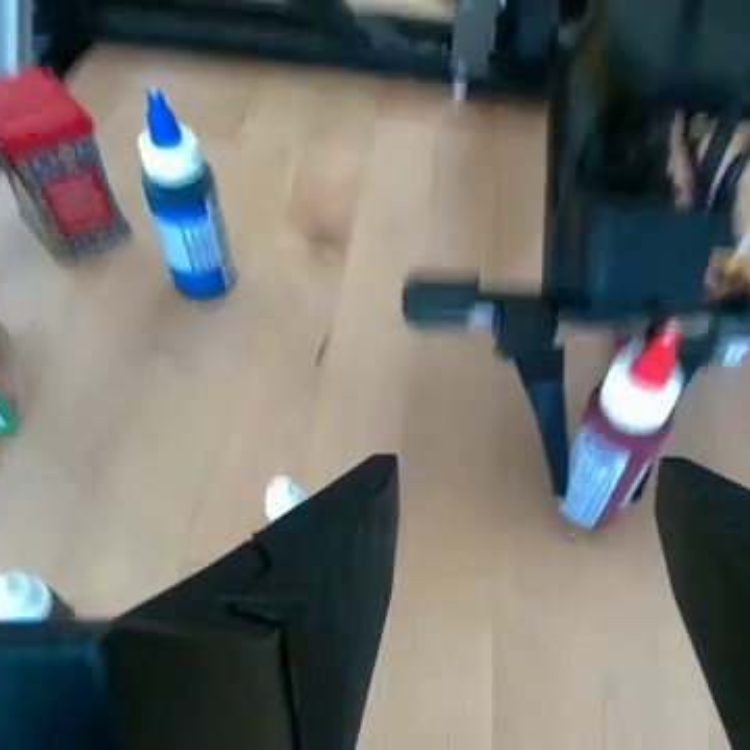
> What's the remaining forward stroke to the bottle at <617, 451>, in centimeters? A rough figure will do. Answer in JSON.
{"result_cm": 14}
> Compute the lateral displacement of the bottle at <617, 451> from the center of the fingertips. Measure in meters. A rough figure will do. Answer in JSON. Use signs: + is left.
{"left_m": -0.05}
